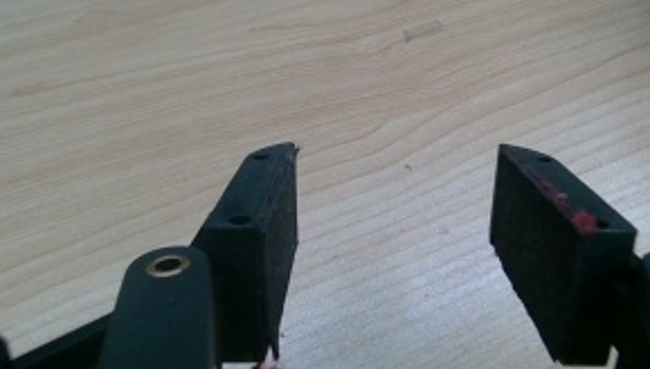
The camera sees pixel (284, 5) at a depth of 0.27 meters.
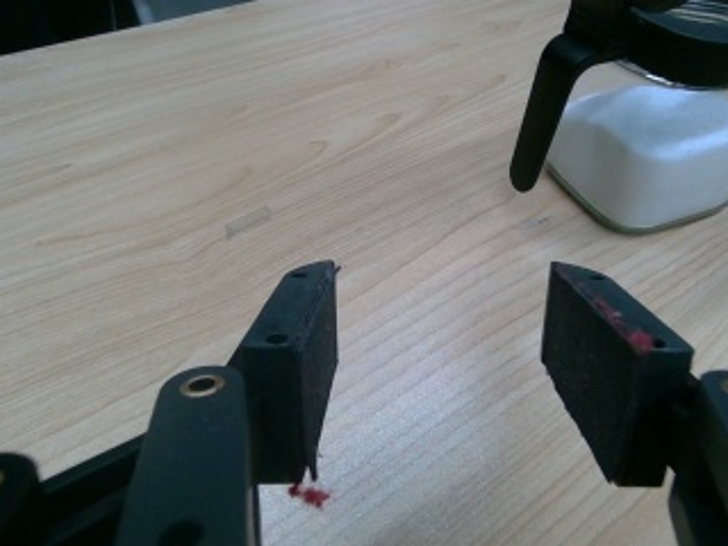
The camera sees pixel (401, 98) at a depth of 0.30 meters.
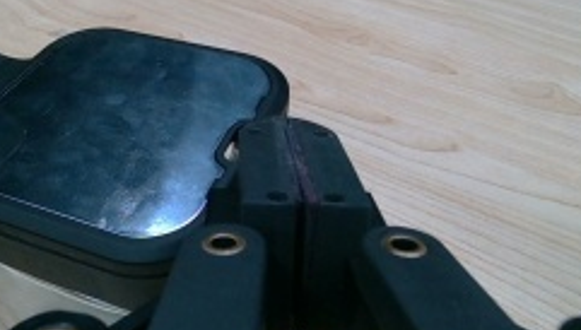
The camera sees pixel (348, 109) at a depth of 0.27 meters.
